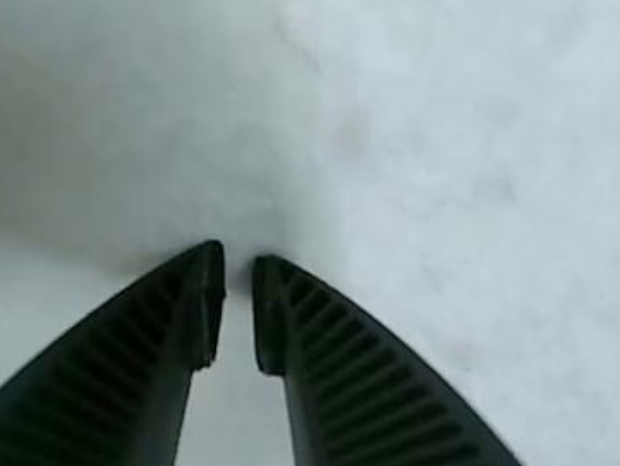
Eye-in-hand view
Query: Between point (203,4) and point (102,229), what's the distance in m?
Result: Roughly 0.048 metres in a straight line.
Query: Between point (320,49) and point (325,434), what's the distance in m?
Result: Roughly 0.062 metres in a straight line.
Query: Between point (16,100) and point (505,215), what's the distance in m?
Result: Roughly 0.090 metres in a straight line.
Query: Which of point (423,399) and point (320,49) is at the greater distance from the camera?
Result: Point (320,49) is the more distant one.
